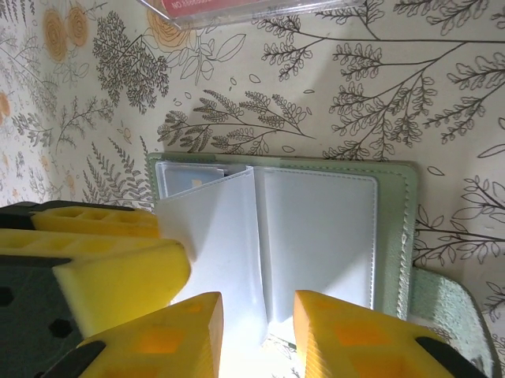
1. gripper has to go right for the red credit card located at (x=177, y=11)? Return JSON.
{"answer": false}
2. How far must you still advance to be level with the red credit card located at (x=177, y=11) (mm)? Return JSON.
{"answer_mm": 103}
